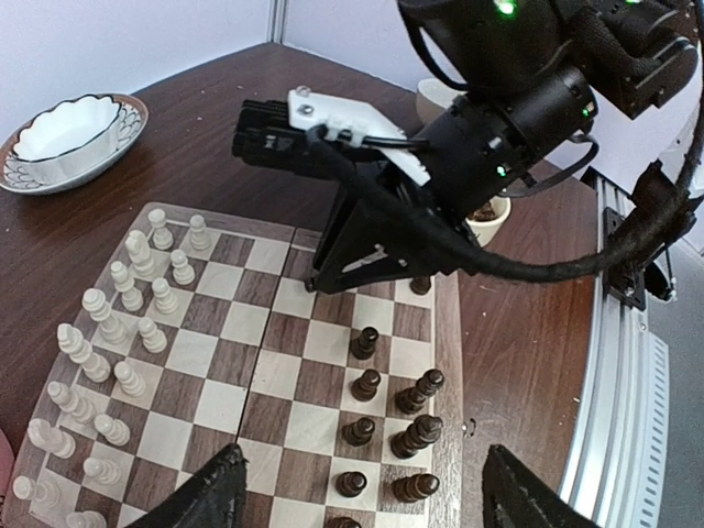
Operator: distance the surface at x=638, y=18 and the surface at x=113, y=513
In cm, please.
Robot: 37.8
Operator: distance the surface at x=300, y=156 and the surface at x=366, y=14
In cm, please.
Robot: 62.5
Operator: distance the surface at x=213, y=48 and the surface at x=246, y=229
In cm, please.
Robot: 52.0
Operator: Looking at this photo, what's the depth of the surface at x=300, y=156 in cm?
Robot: 16.2
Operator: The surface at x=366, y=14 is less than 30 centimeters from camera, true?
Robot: No.
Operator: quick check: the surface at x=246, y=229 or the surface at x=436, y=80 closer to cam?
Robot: surface at x=246, y=229
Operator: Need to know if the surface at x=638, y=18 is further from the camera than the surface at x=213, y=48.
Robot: No.
